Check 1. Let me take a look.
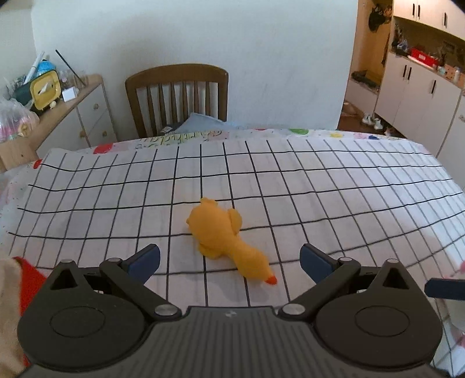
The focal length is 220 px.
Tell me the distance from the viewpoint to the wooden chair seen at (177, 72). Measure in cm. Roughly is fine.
79
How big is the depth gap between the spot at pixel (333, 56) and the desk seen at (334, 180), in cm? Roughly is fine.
59
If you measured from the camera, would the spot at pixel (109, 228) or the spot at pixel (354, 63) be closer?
spot at pixel (109, 228)
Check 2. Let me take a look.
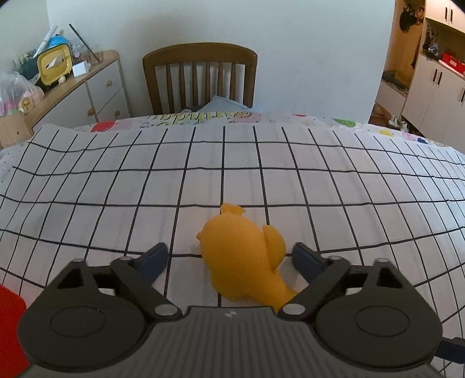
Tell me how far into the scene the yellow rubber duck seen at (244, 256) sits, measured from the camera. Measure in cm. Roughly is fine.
13
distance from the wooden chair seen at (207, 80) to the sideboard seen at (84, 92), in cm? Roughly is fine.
48
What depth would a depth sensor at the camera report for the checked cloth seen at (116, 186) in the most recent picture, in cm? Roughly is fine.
21
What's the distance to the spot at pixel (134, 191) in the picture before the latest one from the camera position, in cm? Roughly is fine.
29
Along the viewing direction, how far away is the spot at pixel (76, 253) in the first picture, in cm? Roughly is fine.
21
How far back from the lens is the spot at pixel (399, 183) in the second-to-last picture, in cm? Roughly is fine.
30
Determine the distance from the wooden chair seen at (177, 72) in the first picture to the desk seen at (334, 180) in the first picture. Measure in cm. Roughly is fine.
78
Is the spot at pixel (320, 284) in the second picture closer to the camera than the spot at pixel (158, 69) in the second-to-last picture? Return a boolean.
True
